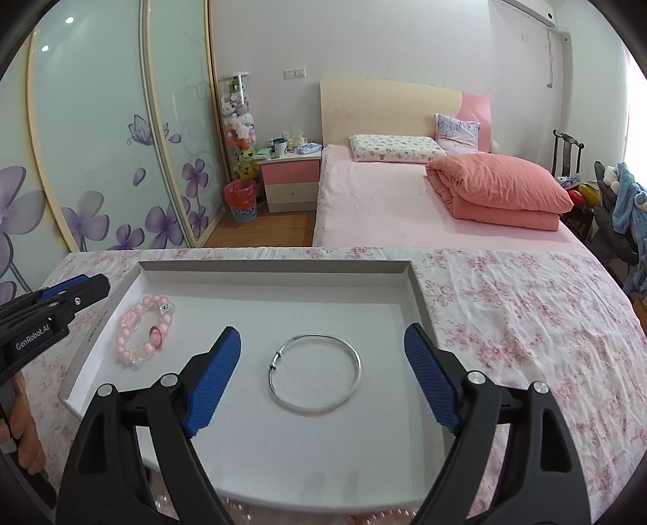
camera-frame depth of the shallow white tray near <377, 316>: 223 millimeters
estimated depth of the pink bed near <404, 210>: 1020 millimeters
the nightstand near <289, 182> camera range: 1803 millimeters
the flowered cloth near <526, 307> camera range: 210 millimeters
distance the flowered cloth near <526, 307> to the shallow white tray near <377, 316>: 181 millimeters
